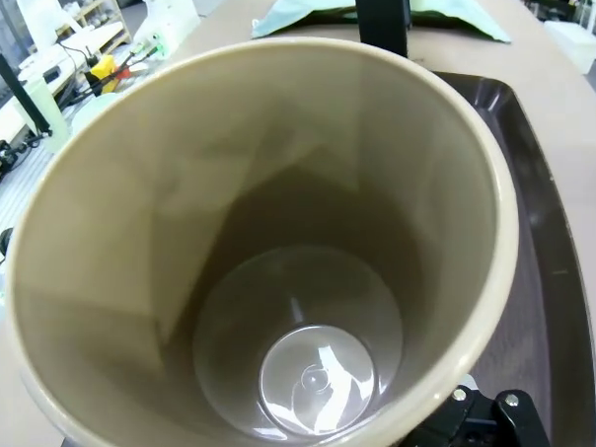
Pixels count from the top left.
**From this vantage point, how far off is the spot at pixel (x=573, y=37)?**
Roughly 61.4 inches.

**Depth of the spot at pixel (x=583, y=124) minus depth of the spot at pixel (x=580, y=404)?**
5.7 inches.

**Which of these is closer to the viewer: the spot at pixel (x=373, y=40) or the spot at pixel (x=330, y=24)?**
It looks like the spot at pixel (x=373, y=40) is nearer.

